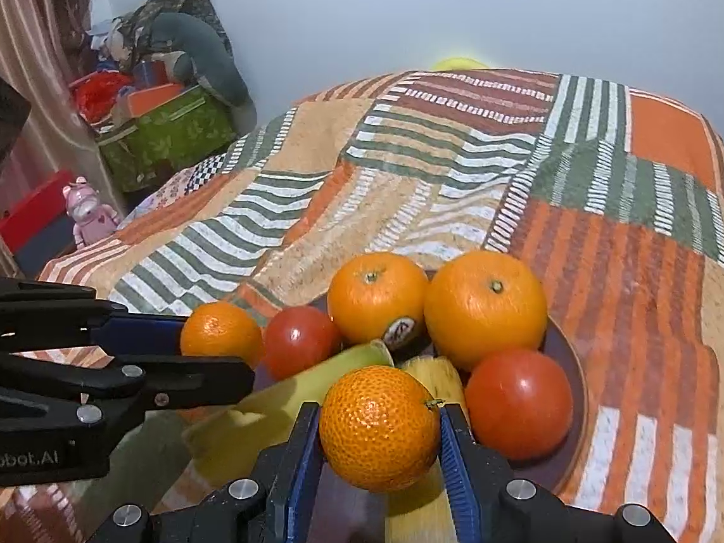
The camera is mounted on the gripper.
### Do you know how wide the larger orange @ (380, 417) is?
3.3 cm

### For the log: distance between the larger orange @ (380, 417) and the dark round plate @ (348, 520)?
9.3 cm

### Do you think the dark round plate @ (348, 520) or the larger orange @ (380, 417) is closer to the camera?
the larger orange

